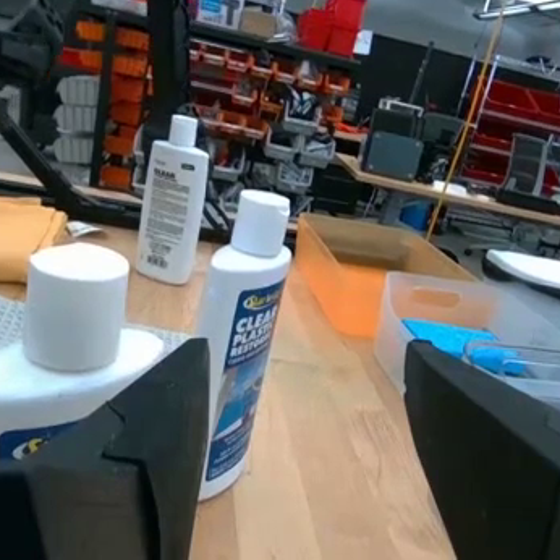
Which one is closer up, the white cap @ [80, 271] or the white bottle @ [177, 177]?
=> The white cap.
